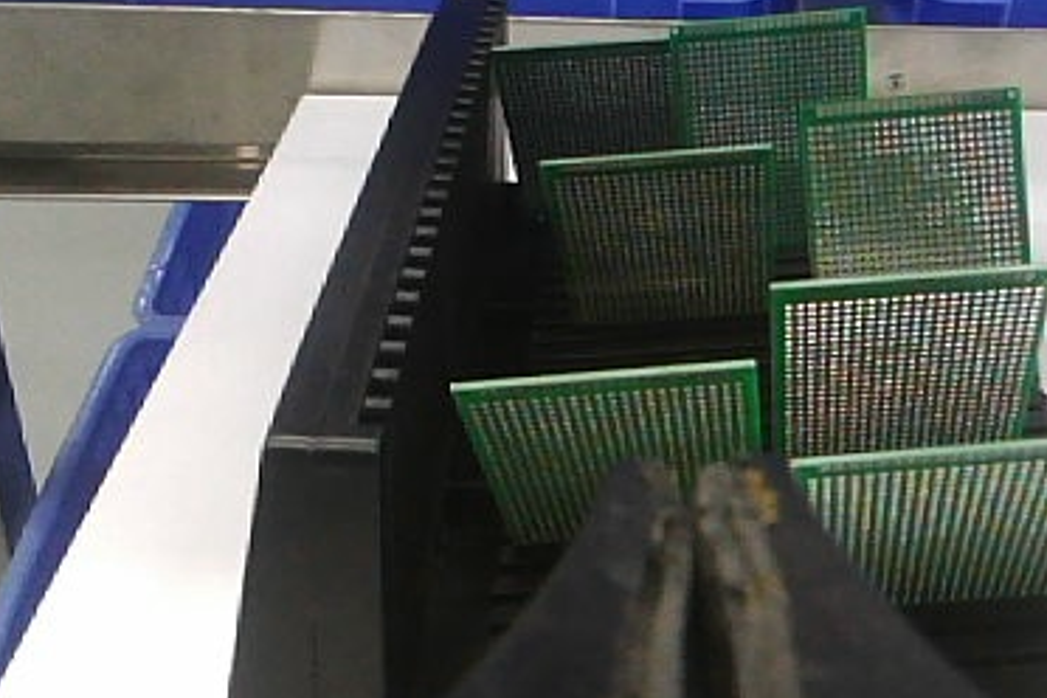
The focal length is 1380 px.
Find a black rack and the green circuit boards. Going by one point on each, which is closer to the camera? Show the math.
Black rack: pixel (364, 443), depth ≈ 24.5 cm
Green circuit boards: pixel (910, 361), depth ≈ 31.2 cm
Compare the depths: 24.5 < 31.2
Answer: black rack
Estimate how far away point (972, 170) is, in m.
0.38
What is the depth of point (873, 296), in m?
0.29
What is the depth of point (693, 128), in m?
0.43
